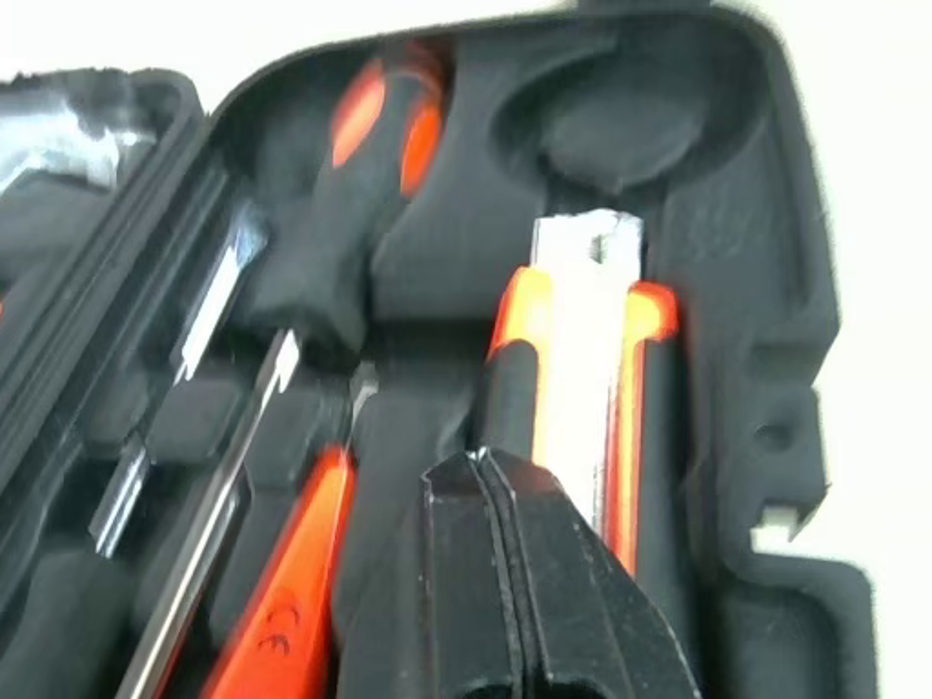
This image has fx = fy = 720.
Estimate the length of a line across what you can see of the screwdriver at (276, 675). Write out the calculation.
Real size ≈ 1.7 cm
Endpoints: (223, 654), (323, 693)
Apparent size = √((323 - 223)² + (693 - 654)²) = 107 px
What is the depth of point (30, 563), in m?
0.13
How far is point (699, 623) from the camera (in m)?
0.10
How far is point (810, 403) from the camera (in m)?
0.11
